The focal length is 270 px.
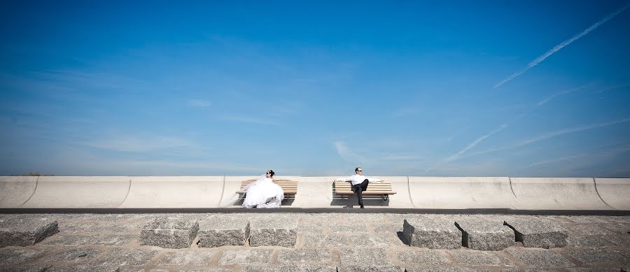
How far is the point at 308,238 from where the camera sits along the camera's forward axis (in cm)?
499

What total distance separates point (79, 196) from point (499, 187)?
46.6ft

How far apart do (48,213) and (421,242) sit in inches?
373

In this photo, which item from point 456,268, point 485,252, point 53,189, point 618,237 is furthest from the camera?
point 53,189

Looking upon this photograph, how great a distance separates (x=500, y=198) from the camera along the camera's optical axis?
9234mm

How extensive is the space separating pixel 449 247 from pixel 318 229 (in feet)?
7.80

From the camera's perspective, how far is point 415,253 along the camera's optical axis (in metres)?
4.29

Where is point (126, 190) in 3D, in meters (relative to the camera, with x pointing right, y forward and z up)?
(-6.44, 9.33, -1.86)

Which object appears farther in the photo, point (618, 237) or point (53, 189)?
point (53, 189)

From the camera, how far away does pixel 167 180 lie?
954cm

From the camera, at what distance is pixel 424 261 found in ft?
13.0

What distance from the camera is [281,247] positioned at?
455cm

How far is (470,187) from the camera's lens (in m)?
9.48

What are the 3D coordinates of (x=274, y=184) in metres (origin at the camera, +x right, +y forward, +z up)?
(-1.31, 8.75, -1.57)

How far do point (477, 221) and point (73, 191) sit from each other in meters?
11.9

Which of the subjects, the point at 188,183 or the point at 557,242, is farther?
the point at 188,183

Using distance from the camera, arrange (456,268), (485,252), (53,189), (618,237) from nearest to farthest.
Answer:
(456,268) → (485,252) → (618,237) → (53,189)

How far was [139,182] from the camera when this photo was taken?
946 centimetres

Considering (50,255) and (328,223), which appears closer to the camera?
(50,255)

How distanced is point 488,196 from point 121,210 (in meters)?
11.3

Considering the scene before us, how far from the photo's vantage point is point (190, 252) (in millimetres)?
4320

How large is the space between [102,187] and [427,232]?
33.7 ft

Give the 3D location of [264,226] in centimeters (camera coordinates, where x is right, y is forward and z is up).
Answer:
(-87, 469, -155)
